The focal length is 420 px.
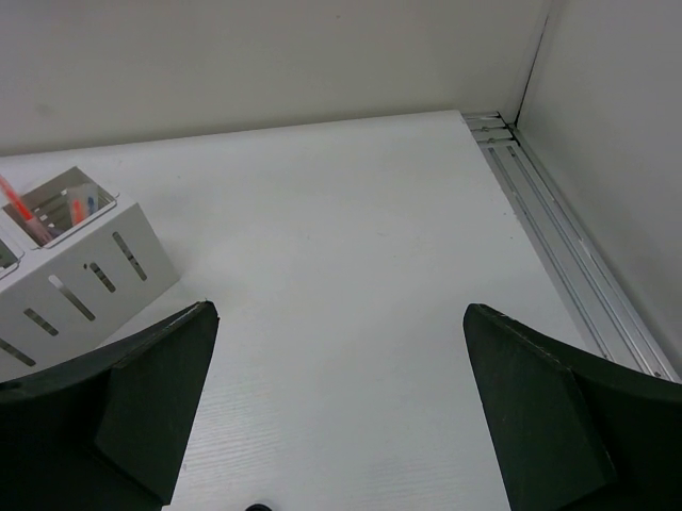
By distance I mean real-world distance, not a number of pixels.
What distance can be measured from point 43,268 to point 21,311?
0.042 m

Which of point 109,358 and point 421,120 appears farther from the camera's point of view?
point 421,120

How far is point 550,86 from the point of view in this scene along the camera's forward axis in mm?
611

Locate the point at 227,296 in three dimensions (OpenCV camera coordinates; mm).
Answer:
(-122, 48, 468)

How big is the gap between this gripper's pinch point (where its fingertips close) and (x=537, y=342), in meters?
0.068

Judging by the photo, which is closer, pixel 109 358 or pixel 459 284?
pixel 109 358

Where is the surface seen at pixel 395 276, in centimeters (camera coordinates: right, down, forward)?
(6.7, 2.6, 48.0)

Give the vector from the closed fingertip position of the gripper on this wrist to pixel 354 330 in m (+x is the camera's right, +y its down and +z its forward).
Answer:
(0.018, 0.060, 0.291)

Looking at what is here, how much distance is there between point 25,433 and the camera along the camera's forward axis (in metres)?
0.062

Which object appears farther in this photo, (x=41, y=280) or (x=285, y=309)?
(x=285, y=309)

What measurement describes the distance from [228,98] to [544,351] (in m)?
0.610

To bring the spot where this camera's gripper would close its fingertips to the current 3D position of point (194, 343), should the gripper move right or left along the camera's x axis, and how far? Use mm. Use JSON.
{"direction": "left", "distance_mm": 44}

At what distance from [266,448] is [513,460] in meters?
0.309

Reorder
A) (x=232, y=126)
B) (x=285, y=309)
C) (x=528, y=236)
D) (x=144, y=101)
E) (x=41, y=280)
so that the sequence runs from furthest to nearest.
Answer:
1. (x=232, y=126)
2. (x=144, y=101)
3. (x=528, y=236)
4. (x=285, y=309)
5. (x=41, y=280)

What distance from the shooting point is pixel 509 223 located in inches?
20.76

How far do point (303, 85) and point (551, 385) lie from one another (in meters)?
0.601

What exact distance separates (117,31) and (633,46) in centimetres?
60.9

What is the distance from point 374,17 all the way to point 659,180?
1.296ft

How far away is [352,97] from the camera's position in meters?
0.640

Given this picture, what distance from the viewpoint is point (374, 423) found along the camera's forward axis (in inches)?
15.02

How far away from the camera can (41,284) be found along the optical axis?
1.147 feet

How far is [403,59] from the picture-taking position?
60.3 cm

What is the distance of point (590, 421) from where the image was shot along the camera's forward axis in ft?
0.238

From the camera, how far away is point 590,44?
0.520 meters

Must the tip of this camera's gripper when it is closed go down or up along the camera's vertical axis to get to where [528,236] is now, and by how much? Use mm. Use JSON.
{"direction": "up", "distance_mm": 41}

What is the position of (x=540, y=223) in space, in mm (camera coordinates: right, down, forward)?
(269, -40, 551)

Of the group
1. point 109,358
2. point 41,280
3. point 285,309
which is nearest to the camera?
point 109,358
